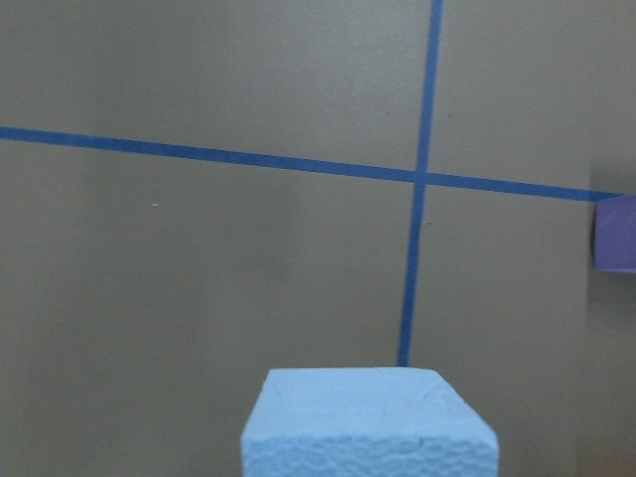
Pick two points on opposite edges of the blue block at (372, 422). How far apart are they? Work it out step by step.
Actual size ≈ 5.9 cm
Endpoints: (247, 422), (483, 422)
Size in pixels = 483 − 247 = 236 px
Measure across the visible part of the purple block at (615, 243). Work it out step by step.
Actual size ≈ 6.4 cm
Endpoints: (615, 199), (615, 270)
Size in pixels = 270 − 199 = 71 px
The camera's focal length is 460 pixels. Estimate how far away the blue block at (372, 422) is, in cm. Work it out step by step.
Depth = focal length × actual size / size in pixels = 460 × 5.9 / 236 = 11.5 cm
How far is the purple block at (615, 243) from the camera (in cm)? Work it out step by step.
Depth = focal length × actual size / size in pixels = 460 × 6.4 / 71 = 41.5 cm
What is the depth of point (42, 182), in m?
0.366
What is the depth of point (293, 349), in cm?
37.4
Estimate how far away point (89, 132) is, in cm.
37.3
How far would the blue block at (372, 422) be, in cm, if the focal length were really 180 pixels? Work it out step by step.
Depth = focal length × actual size / size in pixels = 180 × 5.9 / 236 = 4.5 cm
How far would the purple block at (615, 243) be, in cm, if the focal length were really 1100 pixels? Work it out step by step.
Depth = focal length × actual size / size in pixels = 1100 × 6.4 / 71 = 99.2 cm
